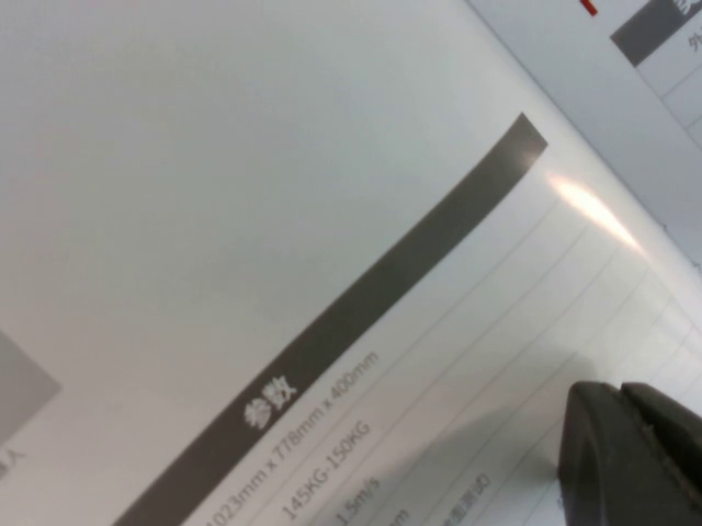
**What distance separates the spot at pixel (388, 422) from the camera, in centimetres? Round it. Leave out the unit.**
9

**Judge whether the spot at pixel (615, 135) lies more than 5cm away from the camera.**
Yes.

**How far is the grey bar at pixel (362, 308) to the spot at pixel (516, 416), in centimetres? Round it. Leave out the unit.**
3

